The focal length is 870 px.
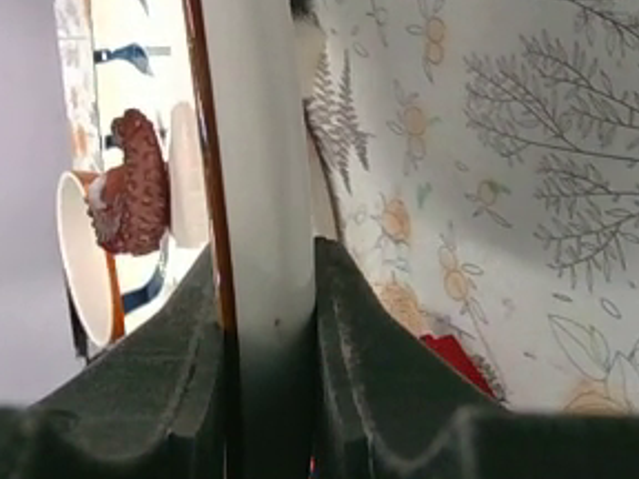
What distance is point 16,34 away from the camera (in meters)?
0.763

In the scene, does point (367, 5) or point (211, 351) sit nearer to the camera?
point (211, 351)

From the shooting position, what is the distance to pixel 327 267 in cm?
12.7

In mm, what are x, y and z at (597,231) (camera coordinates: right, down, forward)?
(80, -3, 254)

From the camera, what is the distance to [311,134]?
1.272 feet

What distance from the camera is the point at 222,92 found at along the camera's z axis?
0.098 m

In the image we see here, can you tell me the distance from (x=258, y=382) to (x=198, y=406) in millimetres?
22

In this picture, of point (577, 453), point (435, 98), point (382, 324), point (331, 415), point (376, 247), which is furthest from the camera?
point (376, 247)

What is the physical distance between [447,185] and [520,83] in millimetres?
54

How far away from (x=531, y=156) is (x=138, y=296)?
126 mm

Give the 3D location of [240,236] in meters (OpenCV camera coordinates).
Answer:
(-0.009, -0.001, 0.100)

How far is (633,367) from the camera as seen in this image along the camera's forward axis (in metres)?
0.255

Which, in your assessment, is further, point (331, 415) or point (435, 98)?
point (435, 98)

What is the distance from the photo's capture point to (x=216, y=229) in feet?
0.328

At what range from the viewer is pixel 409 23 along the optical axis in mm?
307

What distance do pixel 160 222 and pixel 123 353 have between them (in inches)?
5.75

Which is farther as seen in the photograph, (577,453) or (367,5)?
(367,5)

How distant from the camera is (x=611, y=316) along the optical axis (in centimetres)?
25.8

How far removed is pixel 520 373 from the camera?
0.300 metres

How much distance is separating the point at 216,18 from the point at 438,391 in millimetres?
48

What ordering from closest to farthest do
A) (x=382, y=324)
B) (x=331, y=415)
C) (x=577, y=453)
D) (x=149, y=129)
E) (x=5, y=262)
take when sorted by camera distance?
1. (x=577, y=453)
2. (x=331, y=415)
3. (x=382, y=324)
4. (x=149, y=129)
5. (x=5, y=262)

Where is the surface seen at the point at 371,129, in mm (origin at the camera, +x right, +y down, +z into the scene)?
(20, -44, 344)

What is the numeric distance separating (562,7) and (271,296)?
0.177m
